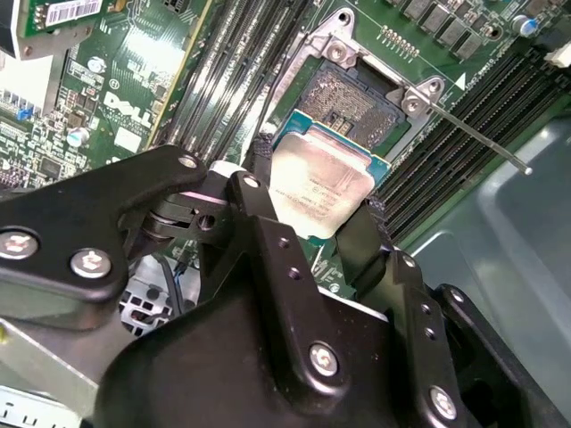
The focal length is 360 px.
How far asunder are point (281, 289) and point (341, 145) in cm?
8.3

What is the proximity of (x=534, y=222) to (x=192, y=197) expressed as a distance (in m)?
0.162

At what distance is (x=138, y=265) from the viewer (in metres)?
0.282

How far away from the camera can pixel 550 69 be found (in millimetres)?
160

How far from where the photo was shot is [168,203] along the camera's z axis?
0.318ft

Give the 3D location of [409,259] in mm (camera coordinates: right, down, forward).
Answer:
(44, 17, 125)

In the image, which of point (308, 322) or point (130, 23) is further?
point (130, 23)

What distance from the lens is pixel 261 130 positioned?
0.191 m

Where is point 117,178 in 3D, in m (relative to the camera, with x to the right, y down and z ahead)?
(-0.039, -0.008, 0.083)

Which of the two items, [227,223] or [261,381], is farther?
[227,223]

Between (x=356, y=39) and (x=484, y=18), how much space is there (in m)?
0.056

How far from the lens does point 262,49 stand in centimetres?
16.8

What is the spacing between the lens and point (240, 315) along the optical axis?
70mm

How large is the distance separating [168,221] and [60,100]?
0.141 m

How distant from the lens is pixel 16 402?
0.226 m

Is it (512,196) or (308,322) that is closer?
(308,322)

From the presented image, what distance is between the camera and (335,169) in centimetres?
14.1
